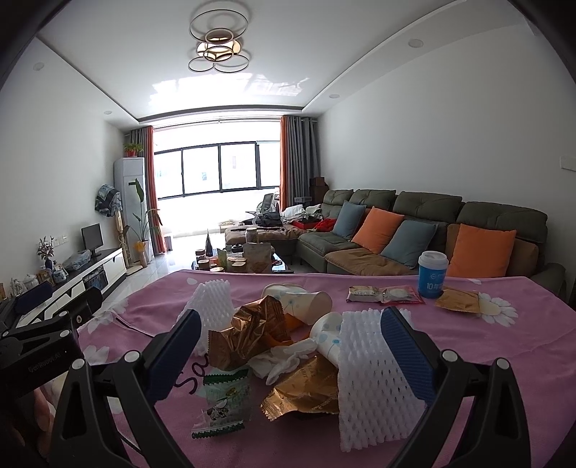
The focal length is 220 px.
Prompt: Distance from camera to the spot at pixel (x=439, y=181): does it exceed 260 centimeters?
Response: no

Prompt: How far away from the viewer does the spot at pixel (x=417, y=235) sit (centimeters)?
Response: about 126.1 centimeters

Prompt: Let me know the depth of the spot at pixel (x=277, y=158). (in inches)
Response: about 179.9 inches

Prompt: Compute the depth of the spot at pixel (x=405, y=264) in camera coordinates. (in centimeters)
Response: about 128.7 centimeters

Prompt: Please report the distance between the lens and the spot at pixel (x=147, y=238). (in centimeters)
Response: about 283.3 centimeters

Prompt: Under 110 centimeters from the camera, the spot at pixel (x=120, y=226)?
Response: no

